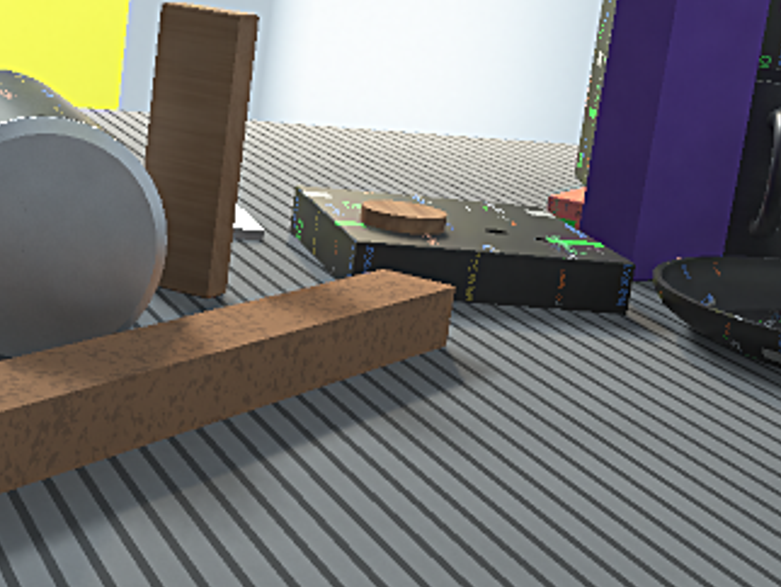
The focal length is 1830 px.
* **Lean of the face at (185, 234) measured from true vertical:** 0 degrees
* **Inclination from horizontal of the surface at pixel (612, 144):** 90 degrees
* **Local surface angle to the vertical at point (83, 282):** 0 degrees
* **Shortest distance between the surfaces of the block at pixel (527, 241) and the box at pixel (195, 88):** 5.2 centimetres
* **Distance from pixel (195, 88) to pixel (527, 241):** 16.0 centimetres
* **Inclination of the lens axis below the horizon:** 12 degrees
